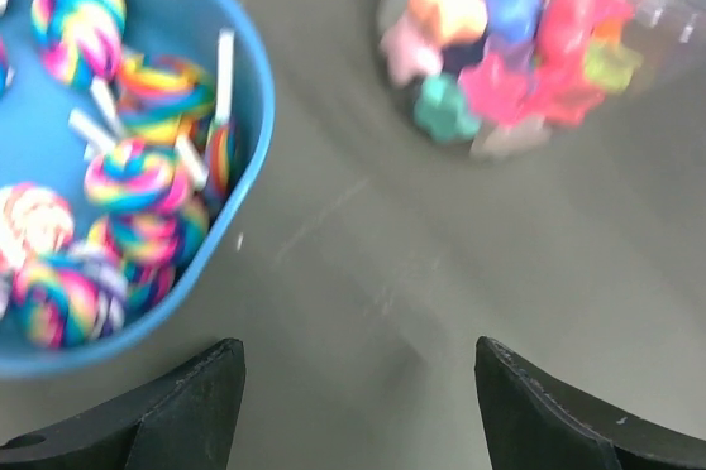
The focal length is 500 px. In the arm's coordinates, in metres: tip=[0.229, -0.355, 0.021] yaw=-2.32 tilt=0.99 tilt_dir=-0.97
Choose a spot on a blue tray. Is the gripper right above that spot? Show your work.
Blue tray: pixel (176, 18)
Going straight down, the gripper lands at: (344, 349)
Gap right in the picture ≈ -0.053 m
Gap up in the picture ≈ 0.091 m
Picture right, in the arm's axes = (cos(yaw), sin(yaw)) = (cos(-2.32), sin(-2.32)) = (-0.681, -0.732)
Picture up, in the arm's axes = (-sin(yaw), cos(yaw)) = (0.732, -0.681)
Move = gap right × picture right + gap up × picture up = -0.053 × (-0.681, -0.732) + 0.091 × (0.732, -0.681) = (0.103, -0.023) m
New position = tip + move = (0.229, -0.355) + (0.103, -0.023) = (0.332, -0.378) m
Distance to move = √(0.103² + (-0.023)²) = 0.106 m
Lined up (within 0.02 m)? 0.106 ≥ 0.02, so no
